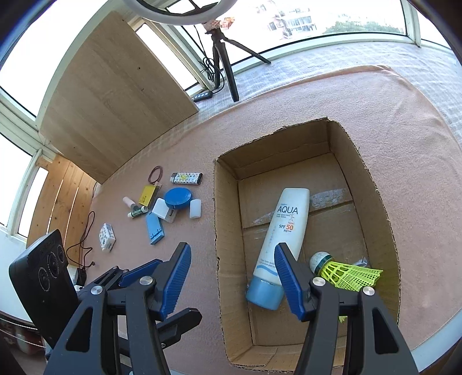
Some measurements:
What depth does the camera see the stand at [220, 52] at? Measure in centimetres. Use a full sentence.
The distance from the camera to the stand at [220, 52] is 30.3 cm.
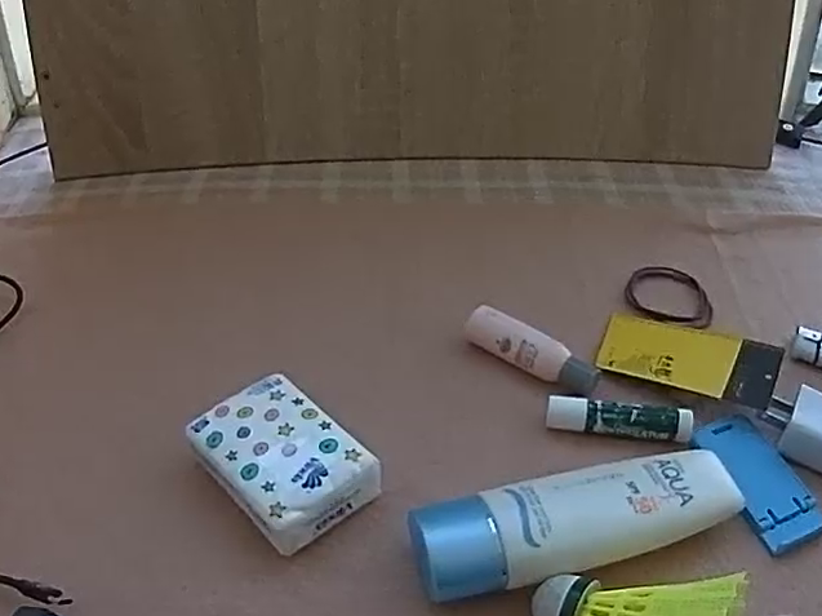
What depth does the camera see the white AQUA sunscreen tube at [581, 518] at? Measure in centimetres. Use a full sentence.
The distance from the camera to the white AQUA sunscreen tube at [581, 518] is 30.6 cm.
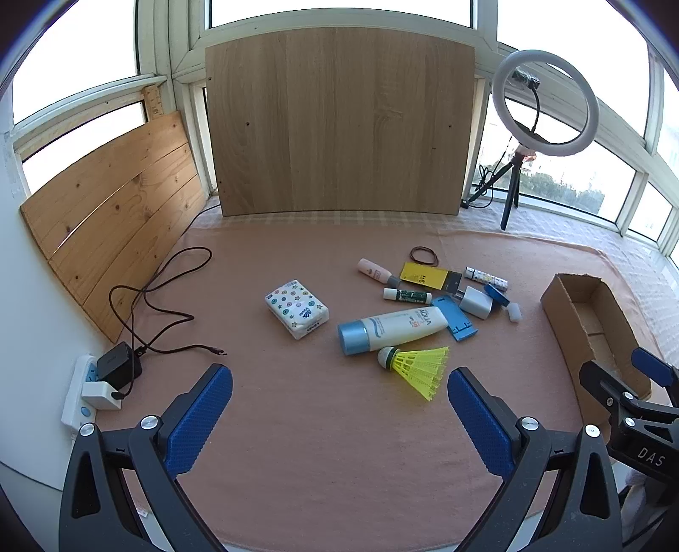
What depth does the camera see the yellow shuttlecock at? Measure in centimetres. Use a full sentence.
The distance from the camera to the yellow shuttlecock is 25.8 cm.
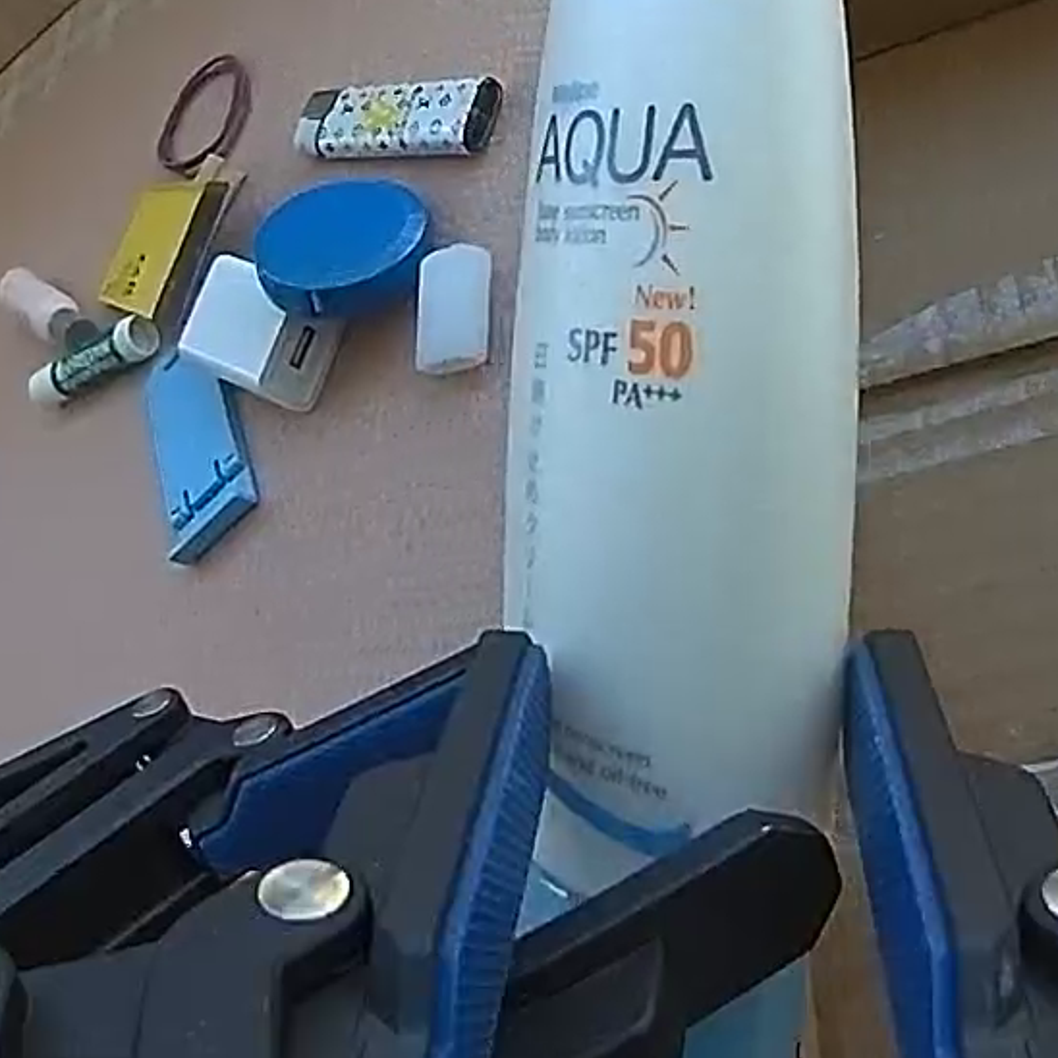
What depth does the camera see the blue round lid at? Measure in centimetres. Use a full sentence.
The distance from the camera to the blue round lid is 30.8 cm.
